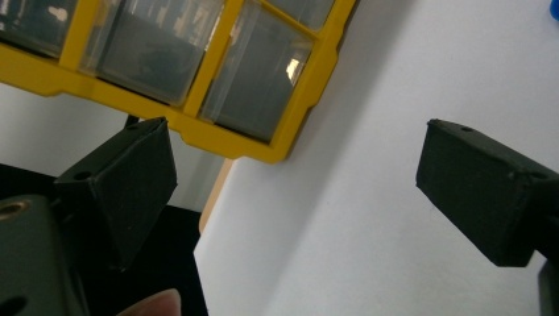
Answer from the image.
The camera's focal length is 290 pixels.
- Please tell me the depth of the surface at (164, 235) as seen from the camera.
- about 124.8 cm
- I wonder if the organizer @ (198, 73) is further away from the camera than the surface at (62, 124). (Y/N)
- N
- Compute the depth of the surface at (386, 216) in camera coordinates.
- about 18.8 cm
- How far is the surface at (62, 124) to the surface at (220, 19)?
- about 105.4 cm
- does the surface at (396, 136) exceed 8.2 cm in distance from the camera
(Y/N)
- Y
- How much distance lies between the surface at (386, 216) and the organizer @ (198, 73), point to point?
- about 19.4 cm
